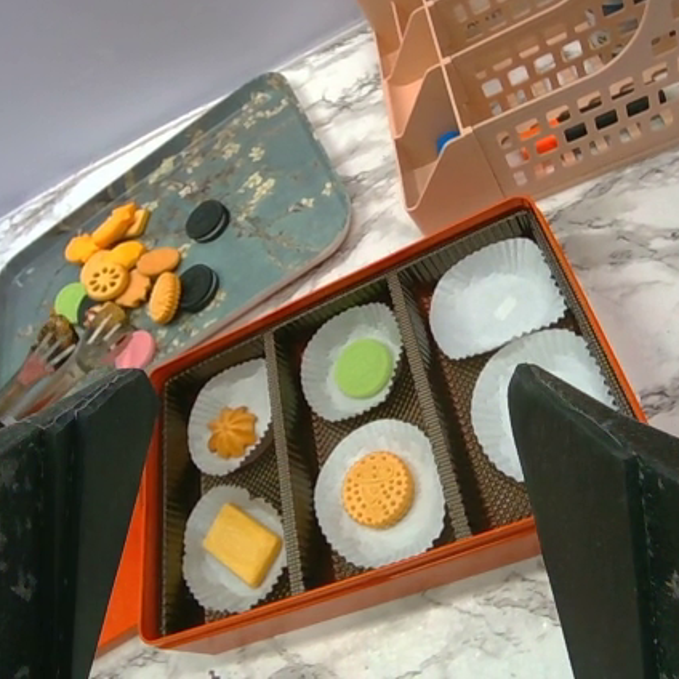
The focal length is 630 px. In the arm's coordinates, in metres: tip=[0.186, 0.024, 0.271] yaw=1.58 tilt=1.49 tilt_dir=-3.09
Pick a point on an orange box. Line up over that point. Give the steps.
Orange box: at (484, 550)
Going straight down, the gripper lands at: (568, 579)
Error right in the picture ≈ -0.031 m
Error up in the picture ≈ 0.009 m
Picture right, in the arm's axes = (cos(yaw), sin(yaw)) = (cos(1.58), sin(1.58)) = (-0.009, 1.000)
Picture up, in the arm's axes = (-sin(yaw), cos(yaw)) = (-1.000, -0.009)
Move = error right × picture right + error up × picture up = -0.031 × (-0.009, 1.000) + 0.009 × (-1.000, -0.009) = (-0.009, -0.031) m
Target = tip + move = (0.186, 0.024) + (-0.009, -0.031) = (0.177, -0.007) m
Distance to move = √((-0.009)² + (-0.031)²) = 0.032 m
Already lined up (within 0.02 m)? 0.032 ≥ 0.02, so no
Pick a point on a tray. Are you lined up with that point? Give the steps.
Tray: at (172, 494)
Going straight down, the gripper lands at: (568, 579)
Error right in the picture ≈ -0.256 m
Error up in the picture ≈ 0.075 m
Picture right, in the arm's axes = (cos(yaw), sin(yaw)) = (cos(1.58), sin(1.58)) = (-0.009, 1.000)
Picture up, in the arm's axes = (-sin(yaw), cos(yaw)) = (-1.000, -0.009)
Move = error right × picture right + error up × picture up = -0.256 × (-0.009, 1.000) + 0.075 × (-1.000, -0.009) = (-0.073, -0.257) m
Target = tip + move = (0.186, 0.024) + (-0.073, -0.257) = (0.113, -0.233) m
Distance to move = √((-0.073)² + (-0.257)²) = 0.267 m
Lined up (within 0.02 m)? 0.267 ≥ 0.02, so no
